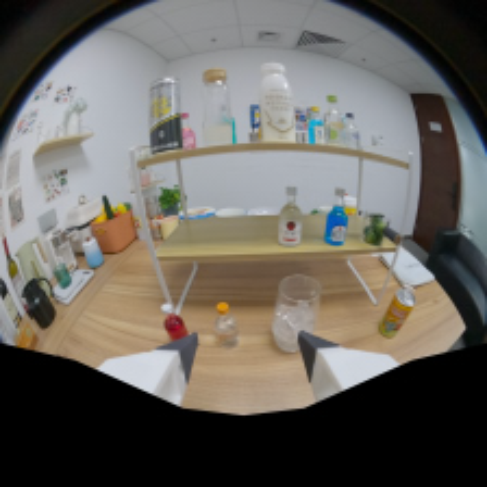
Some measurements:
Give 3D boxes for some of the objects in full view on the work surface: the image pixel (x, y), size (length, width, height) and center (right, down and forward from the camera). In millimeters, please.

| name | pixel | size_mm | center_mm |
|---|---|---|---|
| clear bottle with orange cap | [225, 325] | [37, 25, 97] | [-28, 145, 299] |
| clear glass pitcher | [298, 296] | [67, 65, 134] | [83, 125, 284] |

